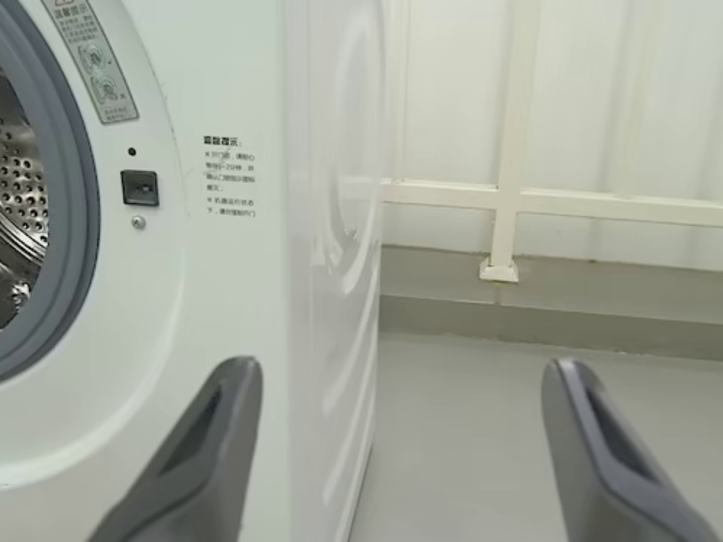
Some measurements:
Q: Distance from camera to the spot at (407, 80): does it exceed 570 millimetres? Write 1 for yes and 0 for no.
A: 1
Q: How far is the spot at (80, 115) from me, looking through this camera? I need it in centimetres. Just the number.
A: 44.5
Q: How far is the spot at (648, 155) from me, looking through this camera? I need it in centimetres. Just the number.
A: 135.2
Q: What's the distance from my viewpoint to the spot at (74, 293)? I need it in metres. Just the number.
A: 0.485
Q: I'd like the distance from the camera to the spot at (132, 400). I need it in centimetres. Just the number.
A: 49.7
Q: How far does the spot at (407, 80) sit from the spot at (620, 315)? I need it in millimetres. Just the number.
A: 580
